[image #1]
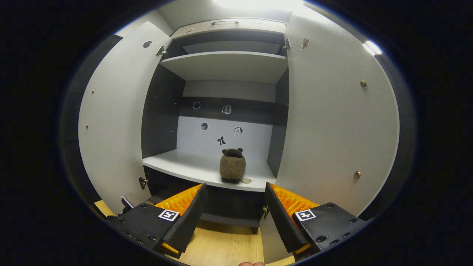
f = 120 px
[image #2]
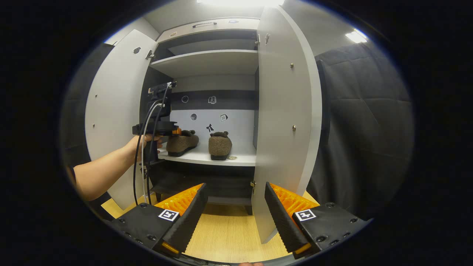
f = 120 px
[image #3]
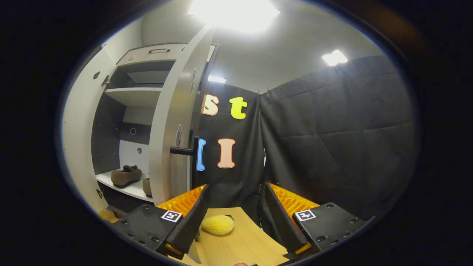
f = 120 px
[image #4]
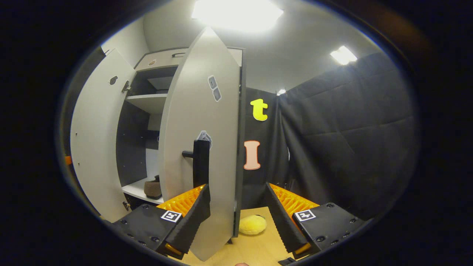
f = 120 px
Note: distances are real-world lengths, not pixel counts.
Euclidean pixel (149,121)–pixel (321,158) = 121.8 centimeters
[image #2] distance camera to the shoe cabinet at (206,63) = 42.3 centimeters
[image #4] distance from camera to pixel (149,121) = 56.1 centimeters
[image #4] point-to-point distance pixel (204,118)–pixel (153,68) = 47.2 centimeters
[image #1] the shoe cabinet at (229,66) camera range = 39.2 centimeters
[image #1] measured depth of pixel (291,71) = 24.4 centimeters
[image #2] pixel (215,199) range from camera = 39.8 centimeters
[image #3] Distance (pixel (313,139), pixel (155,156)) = 83.5 centimeters
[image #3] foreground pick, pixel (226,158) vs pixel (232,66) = pixel (226,158)
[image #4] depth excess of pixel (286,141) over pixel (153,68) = 77.6 centimeters
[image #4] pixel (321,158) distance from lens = 70.7 centimeters
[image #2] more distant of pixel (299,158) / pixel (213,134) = pixel (213,134)
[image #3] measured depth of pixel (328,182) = 50.9 centimeters
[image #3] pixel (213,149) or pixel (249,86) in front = pixel (213,149)
